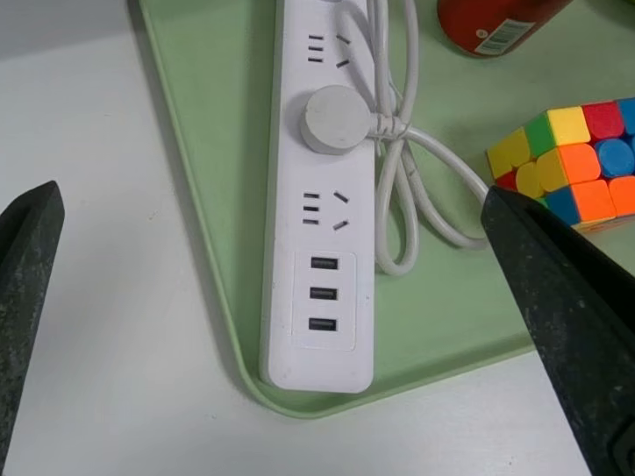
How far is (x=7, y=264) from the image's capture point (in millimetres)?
87

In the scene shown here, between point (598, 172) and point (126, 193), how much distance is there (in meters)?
0.227

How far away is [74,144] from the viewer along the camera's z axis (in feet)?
0.929

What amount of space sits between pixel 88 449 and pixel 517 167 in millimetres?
255

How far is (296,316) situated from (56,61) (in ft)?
0.623

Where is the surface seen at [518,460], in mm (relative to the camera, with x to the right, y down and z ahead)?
(98, 111, 303)

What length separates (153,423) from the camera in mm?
265

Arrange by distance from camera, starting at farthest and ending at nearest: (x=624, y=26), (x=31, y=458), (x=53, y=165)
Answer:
(x=624, y=26), (x=53, y=165), (x=31, y=458)

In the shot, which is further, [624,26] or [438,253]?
[624,26]

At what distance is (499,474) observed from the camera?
0.299 metres

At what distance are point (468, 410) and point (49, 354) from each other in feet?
0.693

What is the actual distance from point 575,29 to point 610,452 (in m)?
0.335

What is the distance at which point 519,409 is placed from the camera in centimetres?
30.9

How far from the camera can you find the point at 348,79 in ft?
0.946

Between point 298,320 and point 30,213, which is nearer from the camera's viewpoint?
point 30,213

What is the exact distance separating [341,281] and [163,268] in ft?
0.296

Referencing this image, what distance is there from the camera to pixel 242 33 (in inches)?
12.42

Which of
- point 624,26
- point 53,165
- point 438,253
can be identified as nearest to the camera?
point 53,165

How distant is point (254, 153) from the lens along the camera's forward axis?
30.2 cm

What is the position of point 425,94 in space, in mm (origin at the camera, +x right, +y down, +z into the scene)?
(60, -82, 333)

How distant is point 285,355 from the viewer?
0.254m

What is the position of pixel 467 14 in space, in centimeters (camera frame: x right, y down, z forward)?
(7.9, -12.1, 31.5)
